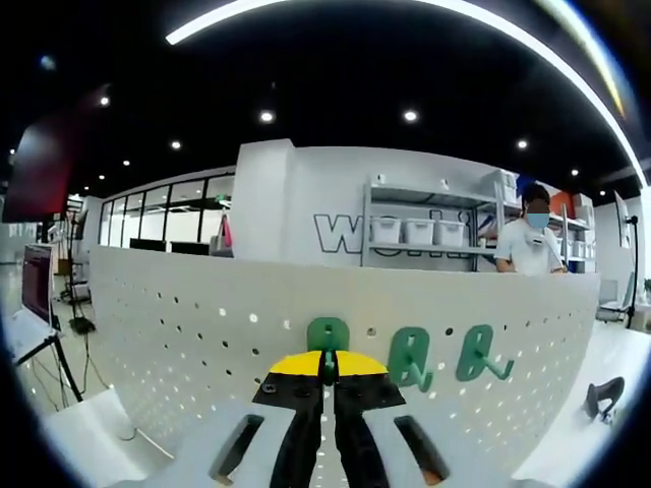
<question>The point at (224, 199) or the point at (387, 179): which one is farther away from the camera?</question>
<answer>The point at (224, 199), by depth.</answer>
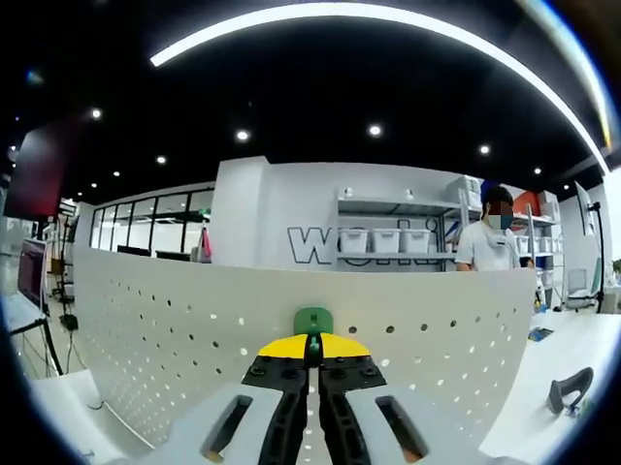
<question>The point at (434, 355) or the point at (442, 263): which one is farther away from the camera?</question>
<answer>The point at (442, 263), by depth.</answer>
